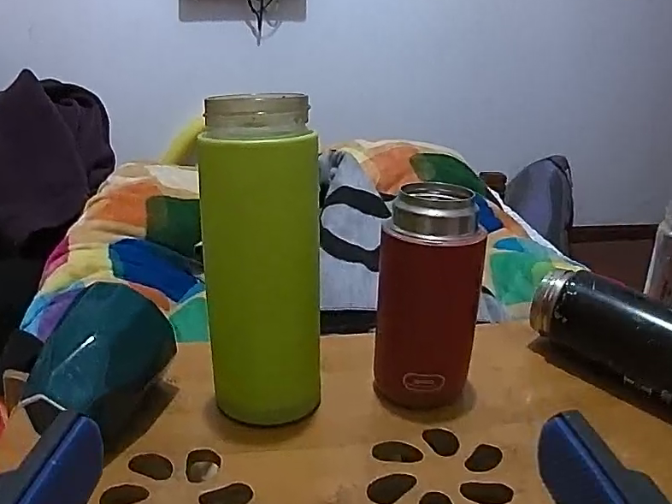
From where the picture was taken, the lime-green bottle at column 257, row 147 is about 236 millimeters away.
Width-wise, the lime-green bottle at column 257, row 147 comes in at 59 millimeters.
